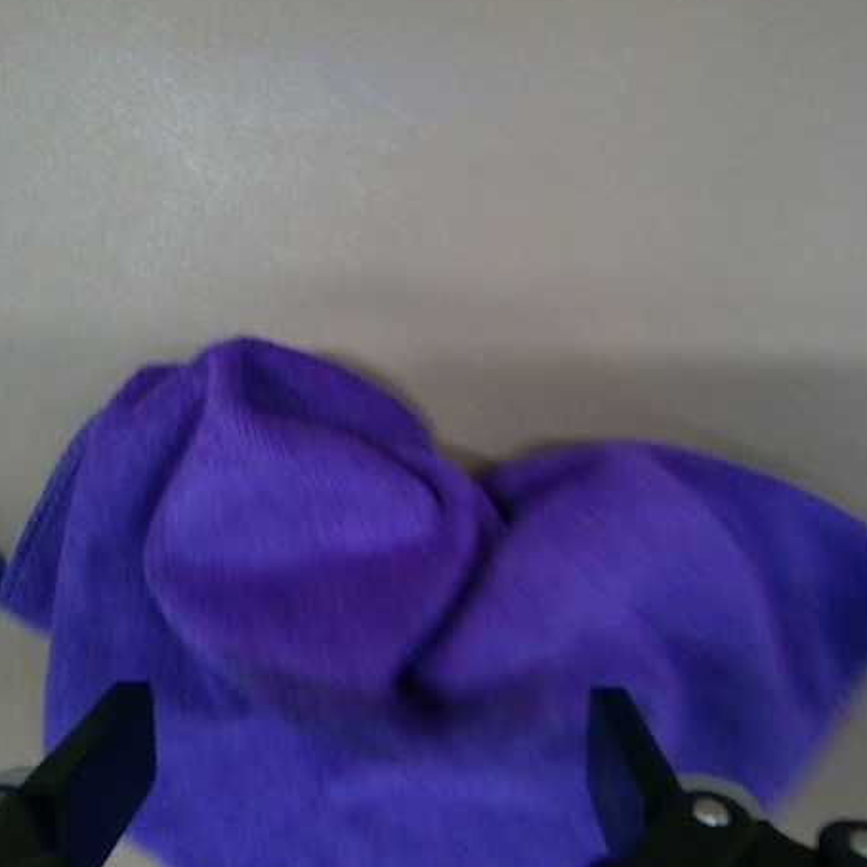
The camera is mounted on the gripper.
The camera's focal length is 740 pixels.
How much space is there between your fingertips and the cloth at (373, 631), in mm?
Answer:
18
